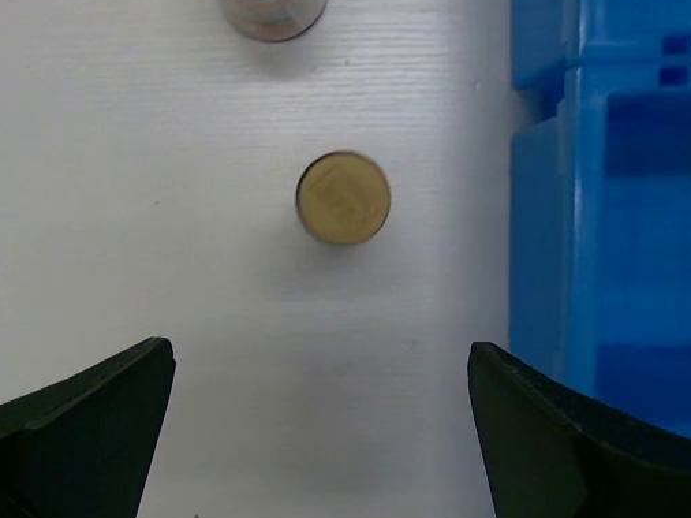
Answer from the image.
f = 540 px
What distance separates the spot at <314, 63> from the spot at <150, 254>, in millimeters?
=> 144mm.
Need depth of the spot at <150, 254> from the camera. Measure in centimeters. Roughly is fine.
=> 31cm.
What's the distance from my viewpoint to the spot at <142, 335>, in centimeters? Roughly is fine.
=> 32cm.
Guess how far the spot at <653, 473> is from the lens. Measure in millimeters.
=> 61mm.
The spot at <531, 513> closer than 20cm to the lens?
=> Yes.
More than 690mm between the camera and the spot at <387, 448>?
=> No.
